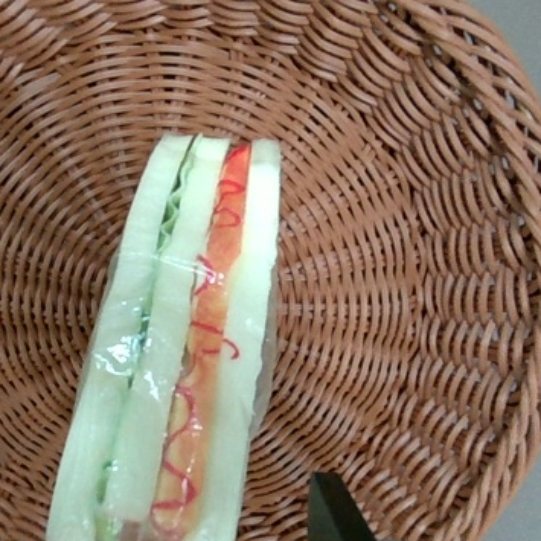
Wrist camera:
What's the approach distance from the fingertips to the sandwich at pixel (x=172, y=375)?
8 mm.
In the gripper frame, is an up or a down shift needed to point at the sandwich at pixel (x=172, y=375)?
Up.
